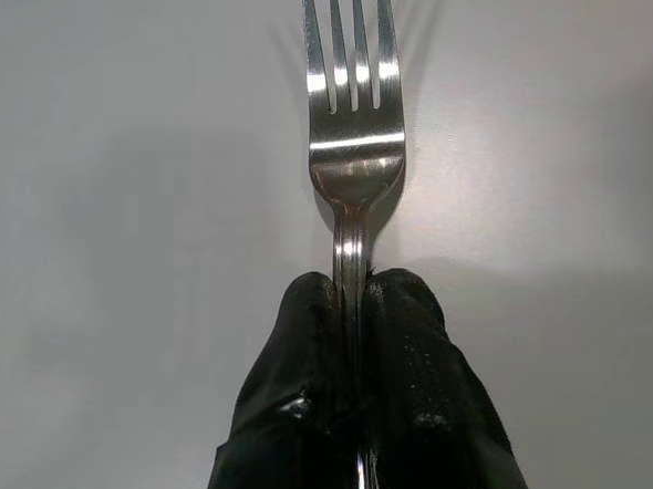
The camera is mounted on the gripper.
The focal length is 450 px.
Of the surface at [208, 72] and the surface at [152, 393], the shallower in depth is the surface at [152, 393].
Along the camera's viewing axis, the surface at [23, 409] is 12.1 centimetres out.
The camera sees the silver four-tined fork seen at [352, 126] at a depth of 10.6 centimetres.
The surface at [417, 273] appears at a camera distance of 10.8 centimetres.
